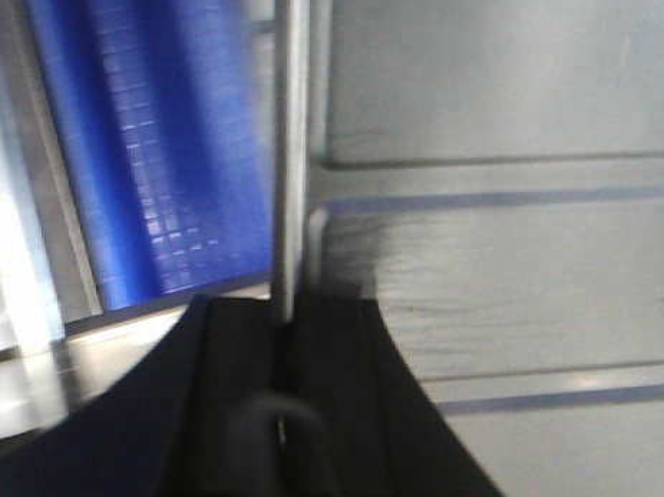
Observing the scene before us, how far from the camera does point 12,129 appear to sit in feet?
0.928

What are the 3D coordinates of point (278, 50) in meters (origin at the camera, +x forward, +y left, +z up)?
(0.106, 0.008, 0.030)

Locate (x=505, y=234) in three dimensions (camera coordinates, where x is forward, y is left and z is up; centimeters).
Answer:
(13.3, -3.2, 0.3)

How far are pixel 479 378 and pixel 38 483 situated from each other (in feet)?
0.336

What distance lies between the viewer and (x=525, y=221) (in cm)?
13.3

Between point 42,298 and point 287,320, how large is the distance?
209 mm

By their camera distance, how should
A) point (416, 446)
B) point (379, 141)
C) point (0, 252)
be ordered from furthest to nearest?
1. point (0, 252)
2. point (379, 141)
3. point (416, 446)

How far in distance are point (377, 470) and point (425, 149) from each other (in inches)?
2.32

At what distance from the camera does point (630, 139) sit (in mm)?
127

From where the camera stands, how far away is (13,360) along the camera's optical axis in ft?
0.933

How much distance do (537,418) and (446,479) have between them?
0.279ft

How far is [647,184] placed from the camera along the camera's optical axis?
132 millimetres

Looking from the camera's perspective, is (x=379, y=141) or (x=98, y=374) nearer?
(x=379, y=141)

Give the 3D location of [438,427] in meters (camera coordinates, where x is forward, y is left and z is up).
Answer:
(0.086, -0.012, -0.021)

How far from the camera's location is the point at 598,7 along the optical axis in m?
0.115

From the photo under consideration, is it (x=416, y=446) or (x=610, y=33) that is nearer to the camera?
(x=416, y=446)

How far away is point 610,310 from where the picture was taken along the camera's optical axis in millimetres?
146

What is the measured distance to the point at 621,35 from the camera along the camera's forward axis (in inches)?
4.63

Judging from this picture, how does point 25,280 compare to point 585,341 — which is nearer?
point 585,341

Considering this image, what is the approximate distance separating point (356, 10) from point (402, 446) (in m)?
0.063

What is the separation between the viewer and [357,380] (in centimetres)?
9.3

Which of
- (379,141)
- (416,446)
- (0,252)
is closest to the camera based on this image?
(416,446)
